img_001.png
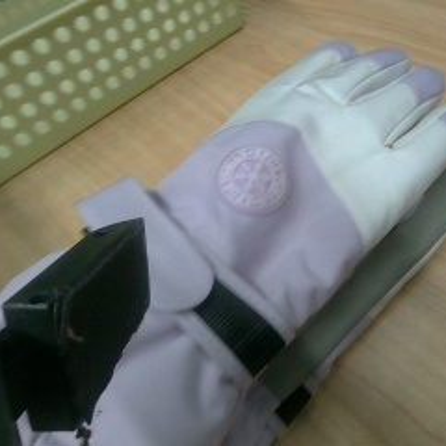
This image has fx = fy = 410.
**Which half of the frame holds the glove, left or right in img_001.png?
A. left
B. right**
B

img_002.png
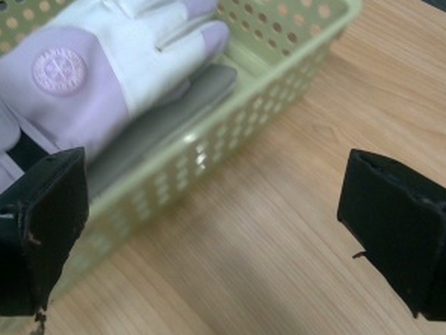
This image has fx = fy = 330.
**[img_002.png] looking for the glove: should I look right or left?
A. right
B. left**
B

